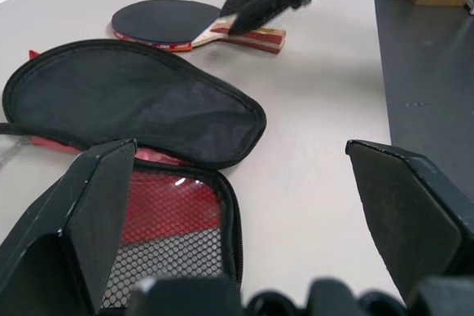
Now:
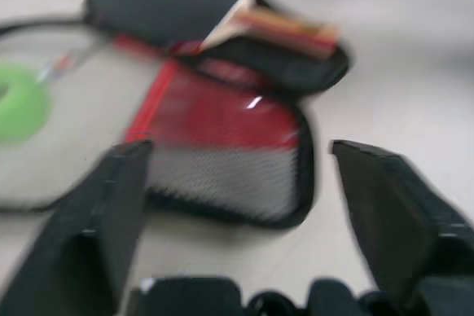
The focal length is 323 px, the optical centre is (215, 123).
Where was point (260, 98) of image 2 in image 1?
[182, 179]
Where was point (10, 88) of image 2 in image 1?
out of view
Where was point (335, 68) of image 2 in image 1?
[252, 129]
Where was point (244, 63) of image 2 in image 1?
[162, 145]
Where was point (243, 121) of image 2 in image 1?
[168, 208]
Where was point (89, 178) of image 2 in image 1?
on the gripper
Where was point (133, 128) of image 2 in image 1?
hidden
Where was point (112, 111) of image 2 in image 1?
hidden
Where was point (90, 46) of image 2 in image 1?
[7, 152]
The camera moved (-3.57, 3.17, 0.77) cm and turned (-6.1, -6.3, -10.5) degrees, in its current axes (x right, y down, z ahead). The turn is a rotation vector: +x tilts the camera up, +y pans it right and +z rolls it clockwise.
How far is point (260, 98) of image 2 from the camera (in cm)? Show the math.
Same point in image 1: (182, 179)
Lens distortion: small
Without the rotation = (182, 179) rotated by (6.1, 6.3, 10.5) degrees = (211, 140)
Parallax in x = 211 - 260 = -49 px
Pixels from centre = 211 - 215 = -4 px
Depth = (focal length · move right - pixels from centre · move ahead) / parallax = (323 · (-3.57) - (-4) · 0.77) / (-49) = (-1153.11 - (-3.08)) / (-49) = -1150.03 / (-49) = 23.5 cm
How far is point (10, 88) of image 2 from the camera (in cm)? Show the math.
Same point in image 1: out of view, so can't triangulate
Depth ≈ 22.4 cm
